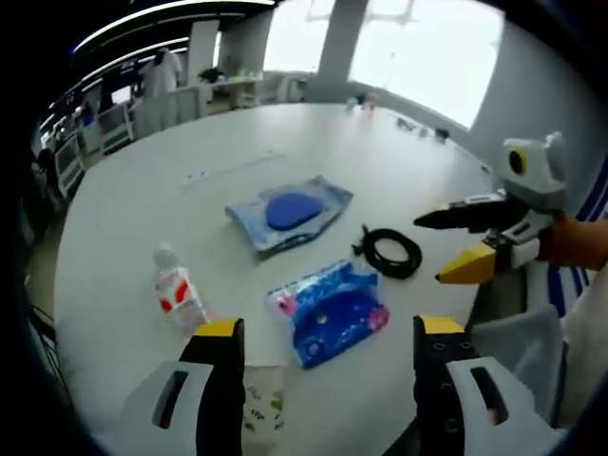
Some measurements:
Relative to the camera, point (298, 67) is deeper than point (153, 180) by 219 cm.
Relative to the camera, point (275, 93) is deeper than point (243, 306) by 212 cm.
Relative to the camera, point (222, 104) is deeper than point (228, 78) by 135 cm.
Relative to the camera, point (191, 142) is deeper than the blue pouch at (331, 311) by 28 cm.
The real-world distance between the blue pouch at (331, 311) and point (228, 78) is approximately 360 cm.
